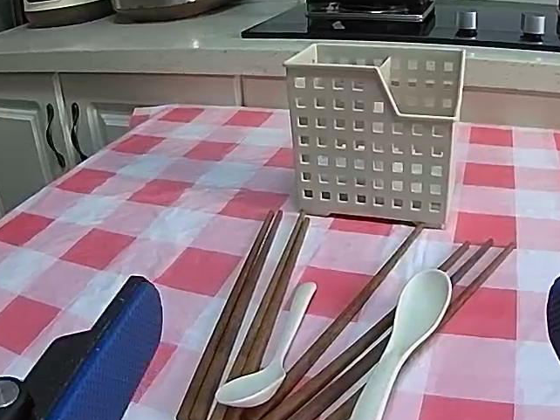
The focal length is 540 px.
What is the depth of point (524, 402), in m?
0.289
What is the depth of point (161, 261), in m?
0.435
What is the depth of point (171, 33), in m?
0.897
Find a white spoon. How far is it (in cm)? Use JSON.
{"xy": [422, 303], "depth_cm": 35.6}
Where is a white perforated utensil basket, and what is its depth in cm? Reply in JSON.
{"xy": [374, 118], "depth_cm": 45.0}
